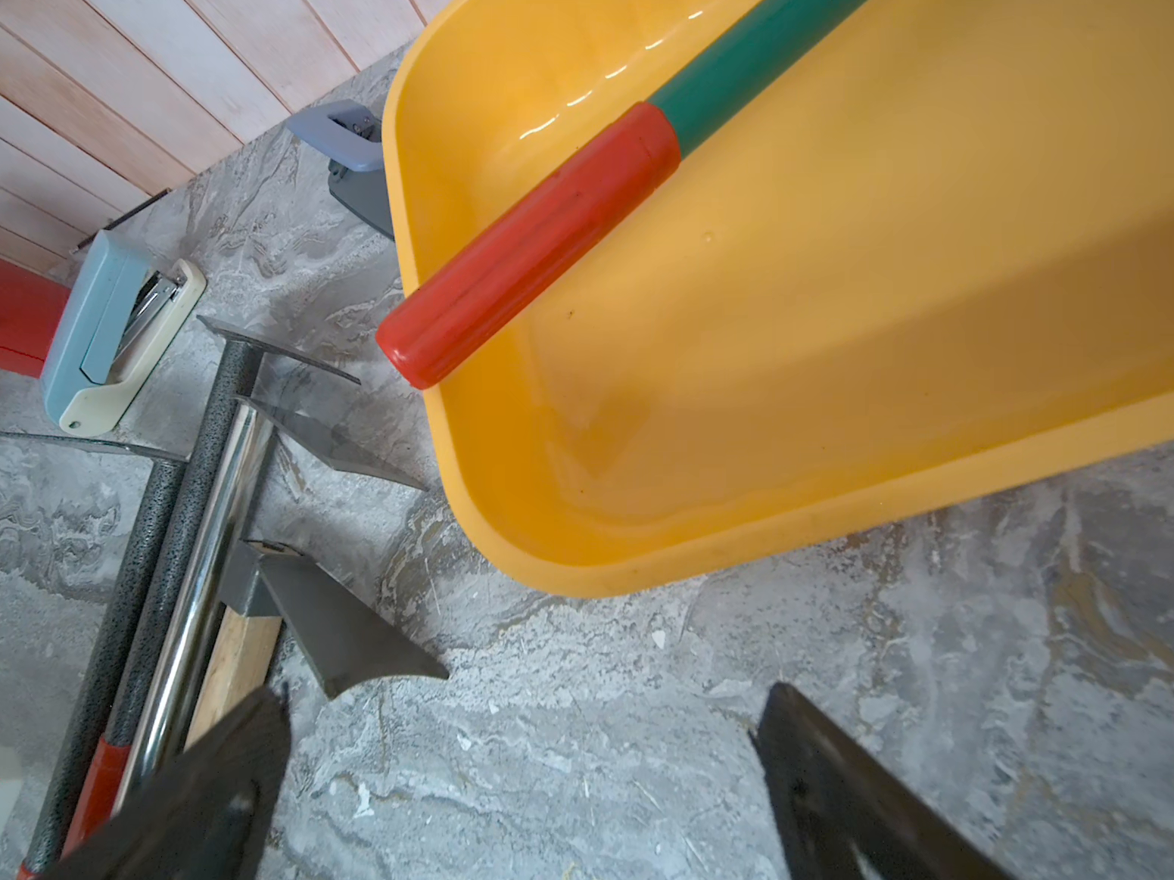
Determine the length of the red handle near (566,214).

About 110 millimeters.

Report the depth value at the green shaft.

About 164 millimeters.

